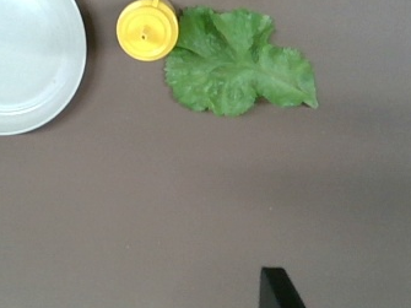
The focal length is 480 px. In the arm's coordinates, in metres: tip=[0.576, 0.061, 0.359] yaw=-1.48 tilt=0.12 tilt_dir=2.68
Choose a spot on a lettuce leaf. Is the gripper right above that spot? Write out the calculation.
Lettuce leaf: at (239, 60)
Going straight down, the gripper lands at: (163, 88)
Offset right in the image: about 0.080 m
Offset up in the image: about 0.032 m
Image right, in the arm's axes = (cos(yaw), sin(yaw)) = (cos(-1.48), sin(-1.48)) = (0.091, -0.996)
Image up, in the arm's axes = (-sin(yaw), cos(yaw)) = (0.996, 0.091)
Move = offset right * image right + offset up * image up = 0.080 * (0.091, -0.996) + 0.032 * (0.996, 0.091) = (0.039, -0.077) m
Target = tip + move = (0.576, 0.061) + (0.039, -0.077) = (0.615, -0.016) m
Length of the move = sqrt(0.039^2 + (-0.077)^2) = 0.086 m
Lined up (within 0.02 m)? 0.086 >= 0.02, so no
